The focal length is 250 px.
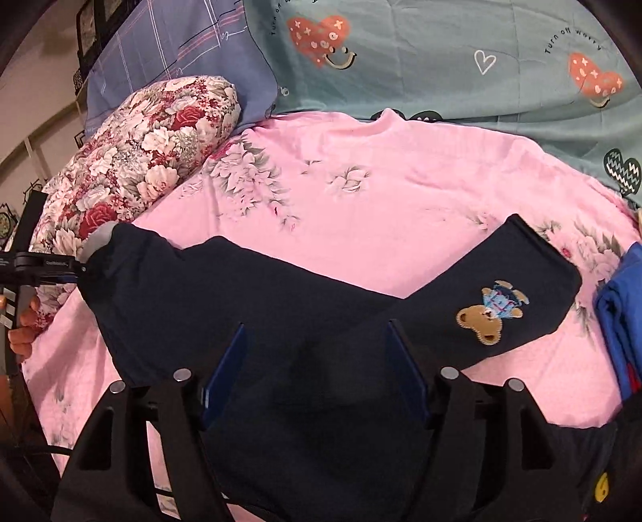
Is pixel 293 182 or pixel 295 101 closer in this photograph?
pixel 293 182

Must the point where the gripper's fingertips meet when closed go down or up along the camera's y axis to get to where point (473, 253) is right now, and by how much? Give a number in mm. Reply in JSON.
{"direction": "up", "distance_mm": 44}

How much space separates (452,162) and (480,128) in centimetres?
15.4

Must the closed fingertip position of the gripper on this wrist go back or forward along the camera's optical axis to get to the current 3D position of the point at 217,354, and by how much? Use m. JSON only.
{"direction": "back", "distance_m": 0.044}

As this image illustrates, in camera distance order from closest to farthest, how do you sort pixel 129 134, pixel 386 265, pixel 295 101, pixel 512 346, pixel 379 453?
pixel 379 453, pixel 512 346, pixel 386 265, pixel 129 134, pixel 295 101

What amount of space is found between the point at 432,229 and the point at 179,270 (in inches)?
11.51

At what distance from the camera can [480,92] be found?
30.0 cm

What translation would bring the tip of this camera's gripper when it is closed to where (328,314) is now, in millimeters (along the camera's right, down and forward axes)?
(8, 7, 71)

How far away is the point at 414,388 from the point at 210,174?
18.34 inches

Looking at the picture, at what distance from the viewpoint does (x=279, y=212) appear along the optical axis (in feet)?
1.00

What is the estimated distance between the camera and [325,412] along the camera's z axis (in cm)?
14.7

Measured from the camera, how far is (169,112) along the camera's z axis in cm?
38.5

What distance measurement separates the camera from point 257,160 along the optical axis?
0.40 m

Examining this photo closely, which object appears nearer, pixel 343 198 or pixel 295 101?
pixel 343 198

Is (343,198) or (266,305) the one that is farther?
(343,198)

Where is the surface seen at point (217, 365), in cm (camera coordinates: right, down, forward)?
(-3.7, 3.8, 7.8)

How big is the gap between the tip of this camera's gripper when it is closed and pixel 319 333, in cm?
6.4

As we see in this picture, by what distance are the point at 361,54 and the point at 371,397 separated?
1.813ft

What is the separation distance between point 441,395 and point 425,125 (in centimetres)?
46.0

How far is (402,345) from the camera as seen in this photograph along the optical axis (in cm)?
9.2

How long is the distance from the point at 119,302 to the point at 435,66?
0.63 m

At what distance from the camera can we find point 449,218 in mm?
255

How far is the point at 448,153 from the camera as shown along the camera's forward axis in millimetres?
316

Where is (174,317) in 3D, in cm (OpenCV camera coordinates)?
(-14.7, 5.7, 21.7)

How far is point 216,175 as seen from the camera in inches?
16.07

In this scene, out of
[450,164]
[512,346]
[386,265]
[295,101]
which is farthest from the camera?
[295,101]

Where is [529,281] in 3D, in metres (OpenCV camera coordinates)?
(0.208, 0.020, 0.176)
